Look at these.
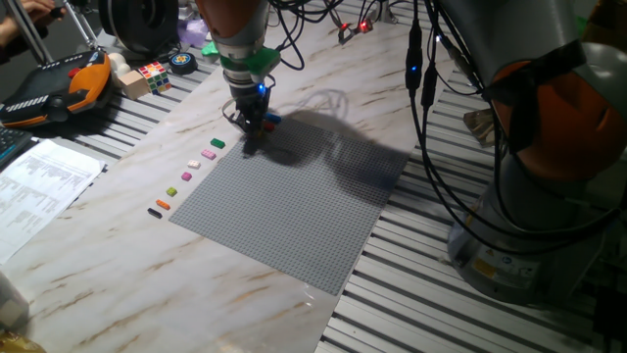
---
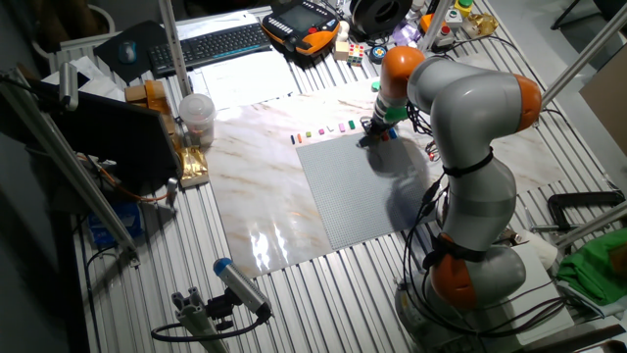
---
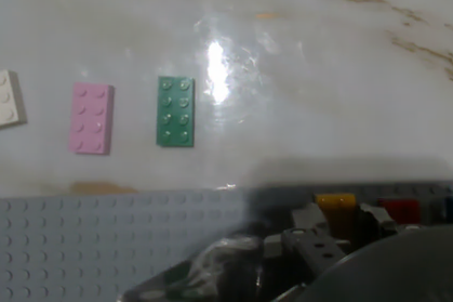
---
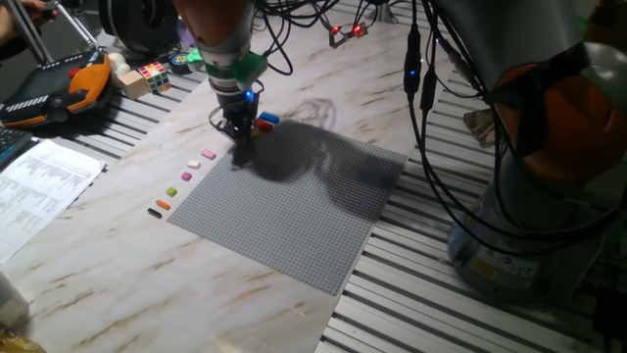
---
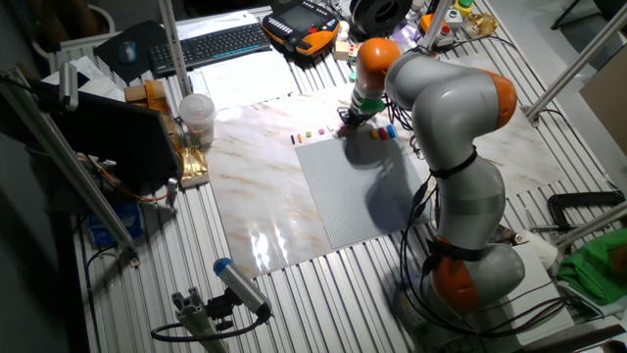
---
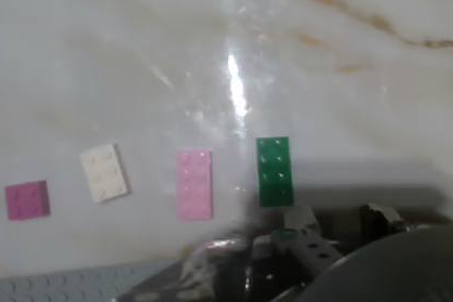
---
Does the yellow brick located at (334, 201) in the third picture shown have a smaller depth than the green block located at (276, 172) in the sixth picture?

Yes

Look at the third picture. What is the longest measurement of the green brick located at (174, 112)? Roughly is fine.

32 mm

